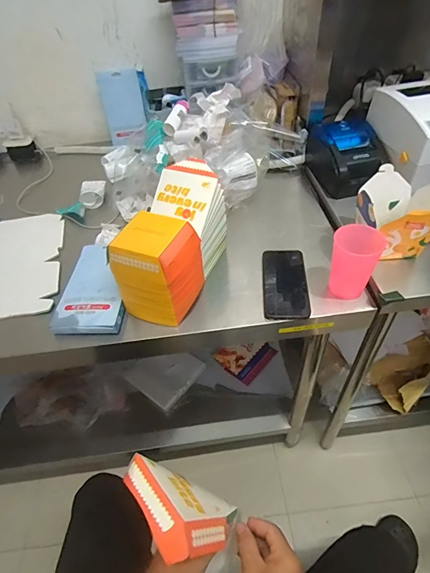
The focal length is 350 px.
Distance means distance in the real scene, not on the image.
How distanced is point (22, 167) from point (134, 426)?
2.953ft

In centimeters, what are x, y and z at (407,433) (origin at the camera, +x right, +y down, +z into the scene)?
(65.4, 50.1, 120.6)

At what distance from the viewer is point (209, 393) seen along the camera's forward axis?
1.176 meters

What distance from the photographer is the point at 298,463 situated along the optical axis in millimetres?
1184

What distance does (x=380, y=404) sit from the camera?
1.089 metres

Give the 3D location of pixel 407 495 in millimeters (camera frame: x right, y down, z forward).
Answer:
(575, 626, 1059)

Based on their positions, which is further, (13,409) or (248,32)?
(13,409)

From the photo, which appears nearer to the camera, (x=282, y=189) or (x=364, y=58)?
(x=282, y=189)

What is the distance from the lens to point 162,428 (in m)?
1.122

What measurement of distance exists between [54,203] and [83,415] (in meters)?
0.637

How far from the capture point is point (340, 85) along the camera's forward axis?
3.987 ft

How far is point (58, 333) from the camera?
59.9 centimetres

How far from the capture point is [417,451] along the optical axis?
1.159m

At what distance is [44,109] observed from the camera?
1.031m

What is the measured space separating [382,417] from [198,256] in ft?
2.801

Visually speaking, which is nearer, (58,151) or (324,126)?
(324,126)

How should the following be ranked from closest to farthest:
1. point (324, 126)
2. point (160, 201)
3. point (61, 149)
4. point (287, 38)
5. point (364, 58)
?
point (160, 201), point (324, 126), point (287, 38), point (61, 149), point (364, 58)

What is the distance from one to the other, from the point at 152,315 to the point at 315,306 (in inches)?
11.36

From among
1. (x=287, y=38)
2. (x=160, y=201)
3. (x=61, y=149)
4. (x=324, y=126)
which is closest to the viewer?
(x=160, y=201)

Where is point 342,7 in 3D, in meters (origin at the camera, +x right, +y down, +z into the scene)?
(0.423, -0.931, 1.178)

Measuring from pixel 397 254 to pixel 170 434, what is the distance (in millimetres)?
850

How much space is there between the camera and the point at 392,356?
3.652ft

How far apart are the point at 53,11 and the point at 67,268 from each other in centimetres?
67.6
